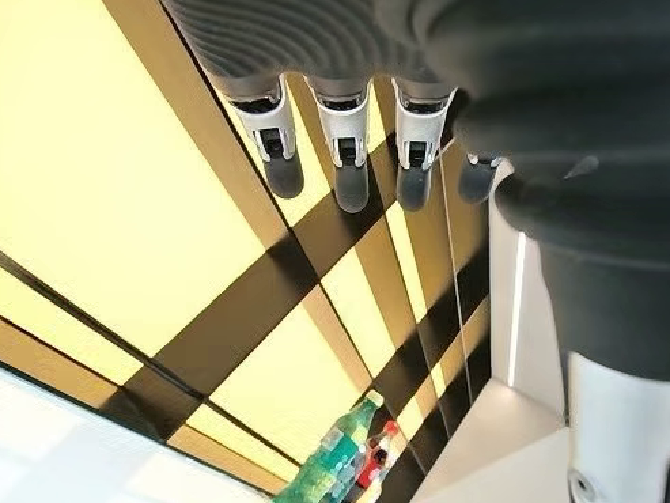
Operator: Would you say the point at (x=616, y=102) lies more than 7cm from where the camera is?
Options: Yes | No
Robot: No
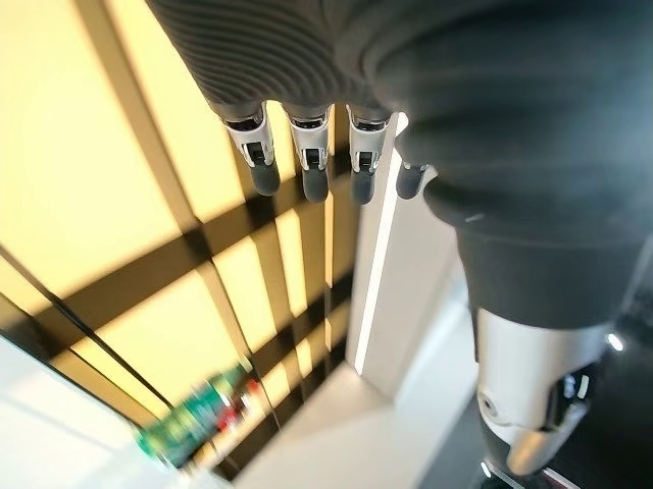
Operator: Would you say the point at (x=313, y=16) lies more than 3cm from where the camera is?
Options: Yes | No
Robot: Yes
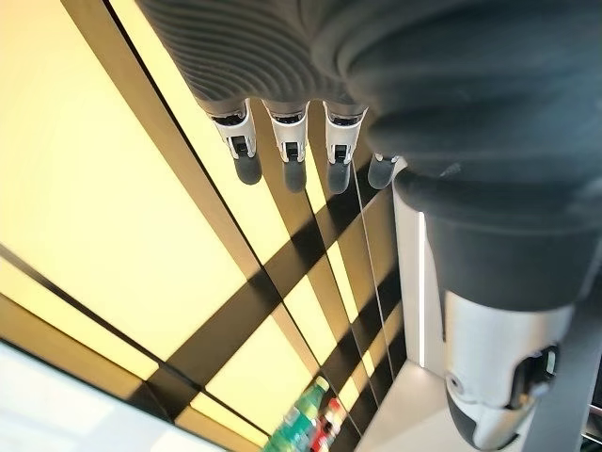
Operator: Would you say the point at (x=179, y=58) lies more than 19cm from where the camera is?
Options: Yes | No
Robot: No
